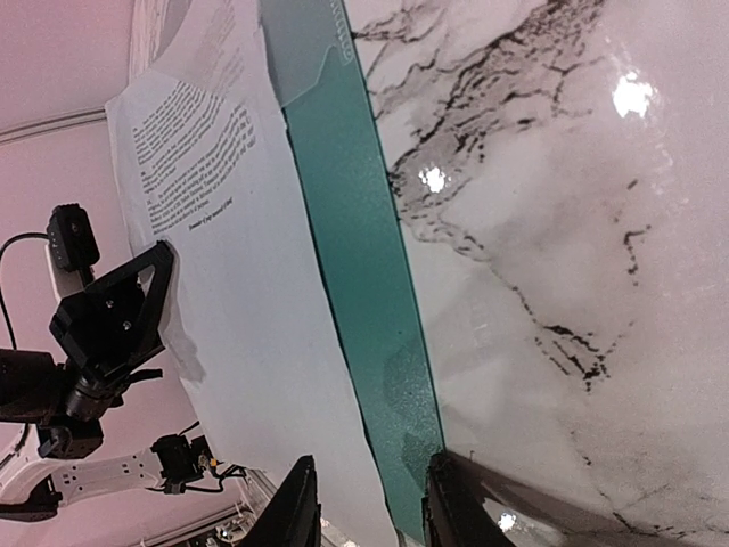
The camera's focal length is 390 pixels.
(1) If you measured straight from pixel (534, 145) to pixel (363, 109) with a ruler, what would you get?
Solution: 4.3 cm
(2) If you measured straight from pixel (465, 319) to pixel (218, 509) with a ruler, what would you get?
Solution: 98.8 cm
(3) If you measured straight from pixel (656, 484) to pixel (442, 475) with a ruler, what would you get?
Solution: 4.7 cm
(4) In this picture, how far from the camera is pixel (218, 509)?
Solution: 78.1 cm
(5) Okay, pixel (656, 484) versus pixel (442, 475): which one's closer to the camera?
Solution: Pixel (656, 484)
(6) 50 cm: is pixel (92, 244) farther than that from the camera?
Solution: No
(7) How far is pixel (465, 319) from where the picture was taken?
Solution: 7.5 cm
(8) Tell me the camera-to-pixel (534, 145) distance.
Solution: 5.3 cm
